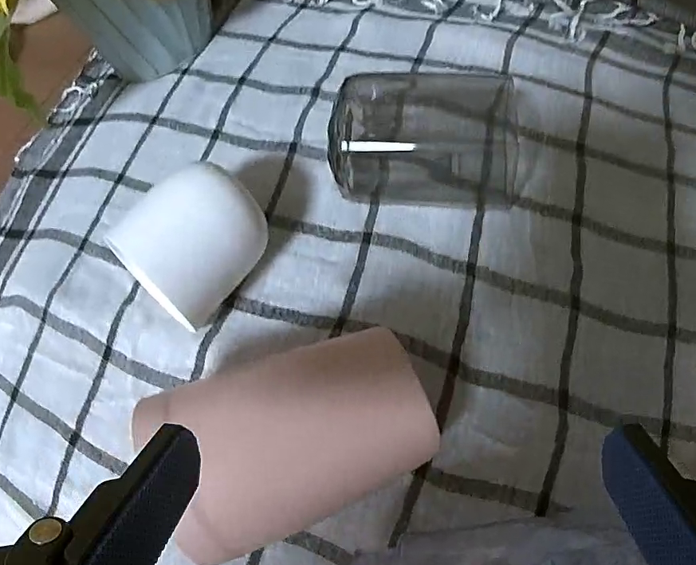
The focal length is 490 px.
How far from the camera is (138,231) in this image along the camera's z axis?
0.21 meters

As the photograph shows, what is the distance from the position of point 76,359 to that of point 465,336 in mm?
221

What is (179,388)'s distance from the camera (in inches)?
7.12

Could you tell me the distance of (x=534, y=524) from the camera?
15.4cm

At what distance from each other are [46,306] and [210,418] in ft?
0.61

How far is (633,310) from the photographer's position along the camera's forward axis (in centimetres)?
22.7

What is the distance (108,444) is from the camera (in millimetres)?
232

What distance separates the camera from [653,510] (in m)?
0.07

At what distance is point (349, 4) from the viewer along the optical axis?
0.37 metres

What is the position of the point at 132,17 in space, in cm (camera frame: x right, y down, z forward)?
(-16.2, -19.2, 29.6)

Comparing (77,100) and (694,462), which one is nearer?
(694,462)

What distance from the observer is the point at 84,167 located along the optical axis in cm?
32.5

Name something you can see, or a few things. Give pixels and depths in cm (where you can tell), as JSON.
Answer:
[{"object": "white cup", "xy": [187, 242], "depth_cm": 21.2}, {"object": "pink cup", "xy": [287, 449], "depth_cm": 16.2}, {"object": "glass", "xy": [426, 143]}]

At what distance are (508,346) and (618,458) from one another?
13.8cm

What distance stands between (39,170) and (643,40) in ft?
1.63

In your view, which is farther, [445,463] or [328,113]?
[328,113]

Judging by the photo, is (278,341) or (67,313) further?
(67,313)

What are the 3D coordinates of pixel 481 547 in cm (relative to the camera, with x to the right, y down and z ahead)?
(4.4, 9.1, 14.5)
